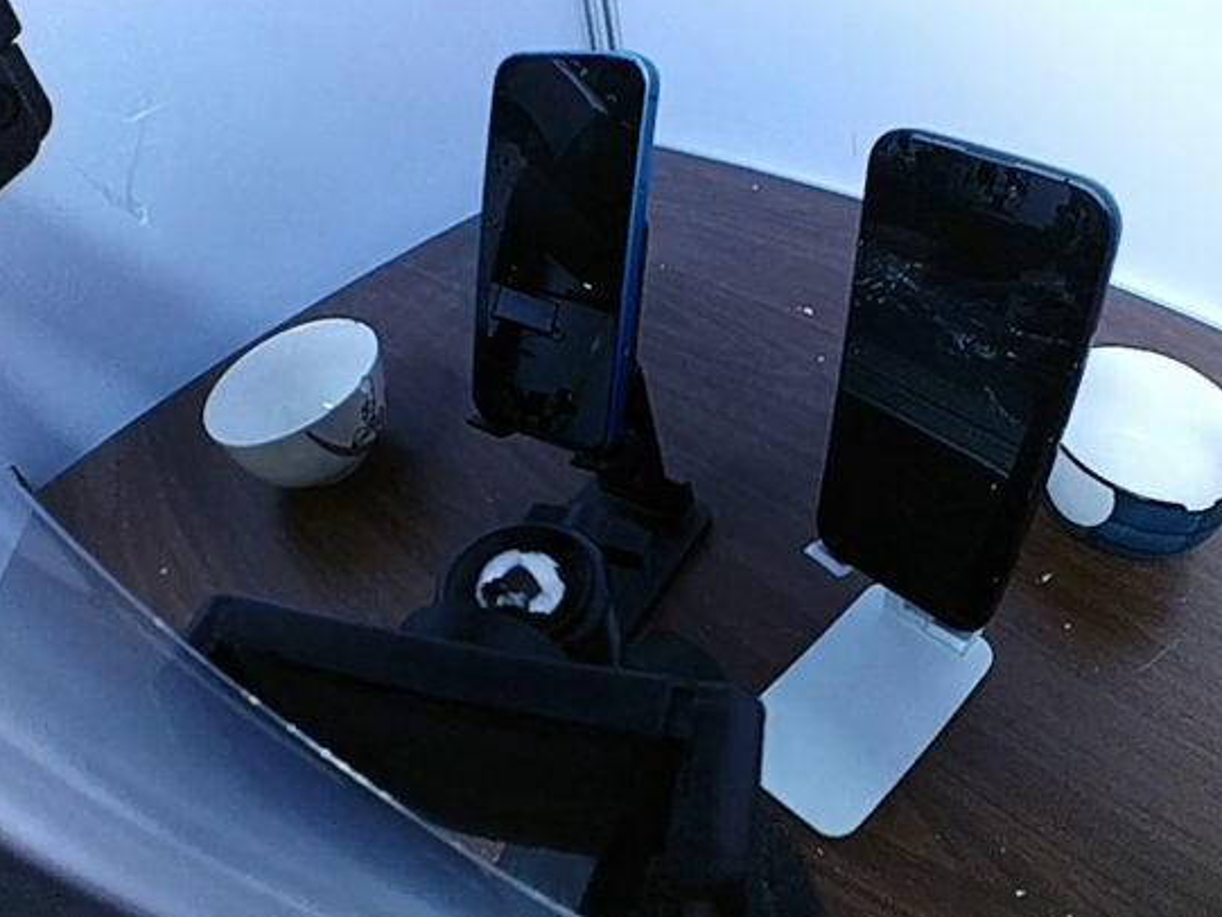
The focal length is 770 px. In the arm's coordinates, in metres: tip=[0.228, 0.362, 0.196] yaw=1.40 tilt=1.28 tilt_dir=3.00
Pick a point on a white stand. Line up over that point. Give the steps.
White stand: pixel (873, 692)
Spot straight below the gripper: (703, 850)
Error right in the picture ≈ 0.052 m
Error up in the picture ≈ 0.123 m
Picture right, in the arm's axes = (cos(yaw), sin(yaw)) = (cos(1.40), sin(1.40)) = (0.170, 0.985)
Picture up, in the arm's axes = (-sin(yaw), cos(yaw)) = (-0.985, 0.170)
Move = error right × picture right + error up × picture up = 0.052 × (0.170, 0.985) + 0.123 × (-0.985, 0.170) = (-0.112, 0.072) m
Goal = tip + move = (0.228, 0.362) + (-0.112, 0.072) = (0.116, 0.434) m
Length of the move = √((-0.112)² + 0.072²) = 0.133 m
Lined up already (within 0.02 m)? 0.133 ≥ 0.02, so no
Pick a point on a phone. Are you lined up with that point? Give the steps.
Phone: pixel (983, 247)
Spot straight below the gripper: (703, 850)
Error right in the picture ≈ 0.074 m
Error up in the picture ≈ 0.134 m
Picture right, in the arm's axes = (cos(yaw), sin(yaw)) = (cos(1.40), sin(1.40)) = (0.170, 0.985)
Picture up, in the arm's axes = (-sin(yaw), cos(yaw)) = (-0.985, 0.170)
Move = error right × picture right + error up × picture up = 0.074 × (0.170, 0.985) + 0.134 × (-0.985, 0.170) = (-0.119, 0.096) m
Goal = tip + move = (0.228, 0.362) + (-0.119, 0.096) = (0.109, 0.458) m
Length of the move = √((-0.119)² + 0.096²) = 0.153 m
Lined up (within 0.02 m)? 0.153 ≥ 0.02, so no
